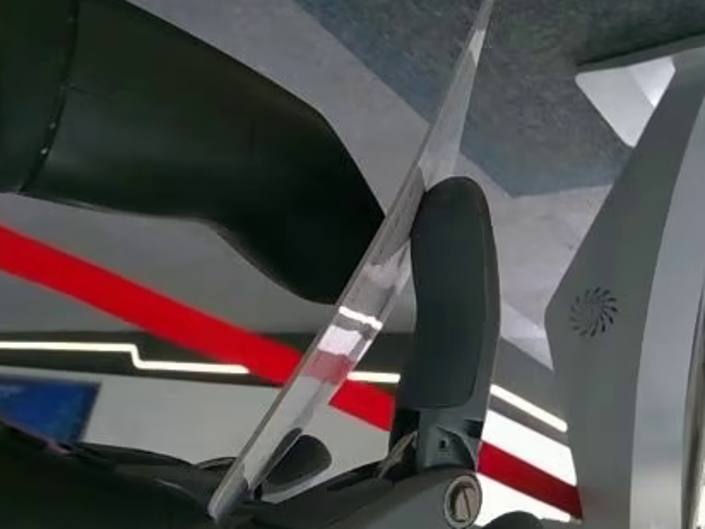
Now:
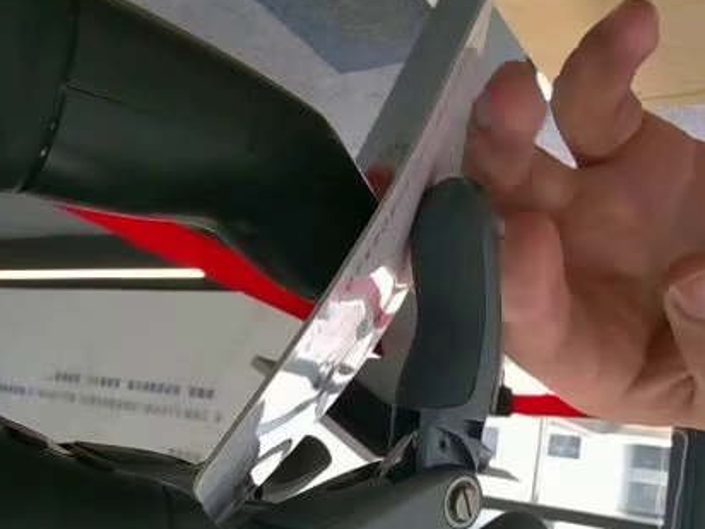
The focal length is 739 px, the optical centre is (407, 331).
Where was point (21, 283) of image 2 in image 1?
[180, 374]
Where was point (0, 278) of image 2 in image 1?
[161, 368]
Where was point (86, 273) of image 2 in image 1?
[239, 368]
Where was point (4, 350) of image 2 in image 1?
[159, 438]
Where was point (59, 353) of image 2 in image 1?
[209, 445]
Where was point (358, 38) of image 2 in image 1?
[537, 166]
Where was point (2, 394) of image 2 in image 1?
hidden
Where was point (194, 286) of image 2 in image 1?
hidden
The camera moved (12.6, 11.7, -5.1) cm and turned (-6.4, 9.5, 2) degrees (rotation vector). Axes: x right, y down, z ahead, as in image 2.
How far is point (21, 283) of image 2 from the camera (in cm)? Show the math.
Match in image 1: (180, 374)
Lens distortion: small
Without the rotation = (180, 374) rotated by (6.4, -9.5, -2) degrees = (38, 302)
Parallax in y = 302 − 283 = 19 px
Pixels from centre = 302 − 331 = -29 px
Depth = (focal length × move down − pixels from centre × move ahead) ÷ parallax = (739 × 11.7 − (-29) × (-5.1)) ÷ 19 = (8646.3 − 147.9) ÷ 19 = 8498.4 ÷ 19 = 447.3 cm
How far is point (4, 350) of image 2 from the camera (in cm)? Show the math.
Match in image 1: (159, 438)
Lens distortion: small
Without the rotation = (159, 438) rotated by (6.4, -9.5, -2) degrees = (20, 371)
Parallax in y = 371 − 350 = 21 px
Pixels from centre = 371 − 331 = 40 px
Depth = (focal length × move down − pixels from centre × move ahead) ÷ parallax = (739 × 11.7 − 40 × (-5.1)) ÷ 21 = (8646.3 − (-204)) ÷ 21 = 8850.3 ÷ 21 = 421.4 cm
